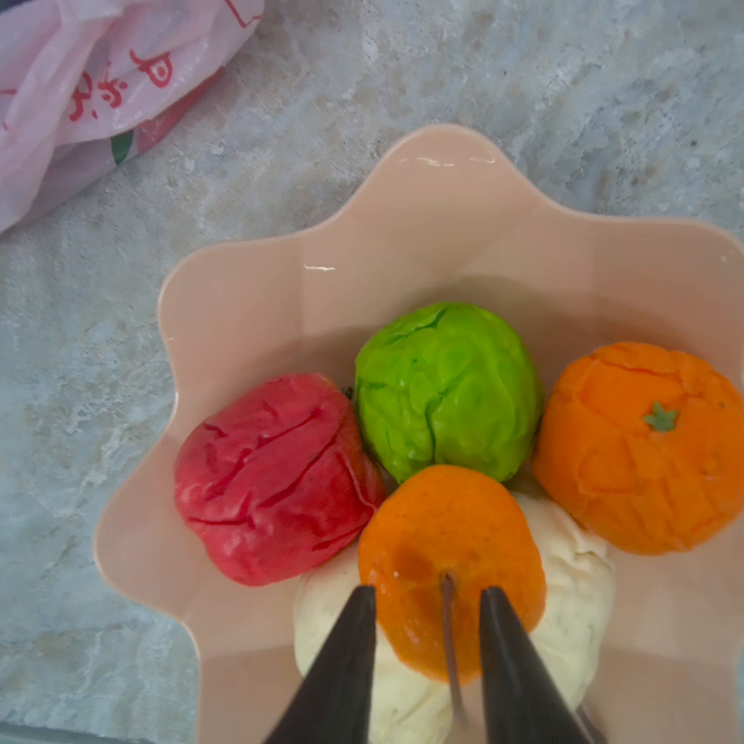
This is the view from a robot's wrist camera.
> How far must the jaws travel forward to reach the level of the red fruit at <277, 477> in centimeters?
Roughly 4.6 centimetres
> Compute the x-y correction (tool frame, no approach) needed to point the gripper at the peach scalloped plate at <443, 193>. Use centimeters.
Right 0.7 centimetres, up 7.4 centimetres
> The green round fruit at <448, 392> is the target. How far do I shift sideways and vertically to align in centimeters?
Right 0.8 centimetres, up 2.3 centimetres
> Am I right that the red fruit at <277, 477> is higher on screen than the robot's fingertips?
Yes
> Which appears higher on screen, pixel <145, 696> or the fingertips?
The fingertips
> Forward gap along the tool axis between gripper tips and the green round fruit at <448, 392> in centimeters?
Roughly 5.3 centimetres
